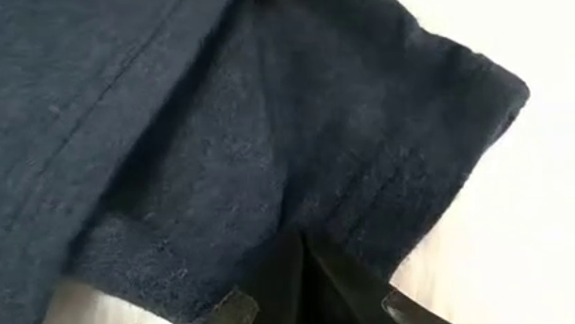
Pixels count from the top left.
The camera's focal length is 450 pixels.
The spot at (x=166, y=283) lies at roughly 4 inches from the camera.
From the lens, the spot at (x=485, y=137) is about 4 inches away.
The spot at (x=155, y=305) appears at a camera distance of 4 inches.
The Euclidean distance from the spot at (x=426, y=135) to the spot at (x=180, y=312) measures 3 inches.
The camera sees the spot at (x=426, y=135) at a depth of 4 inches.
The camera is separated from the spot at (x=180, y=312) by 4 inches.
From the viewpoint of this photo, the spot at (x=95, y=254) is 4 inches away.
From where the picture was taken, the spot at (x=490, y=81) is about 5 inches away.
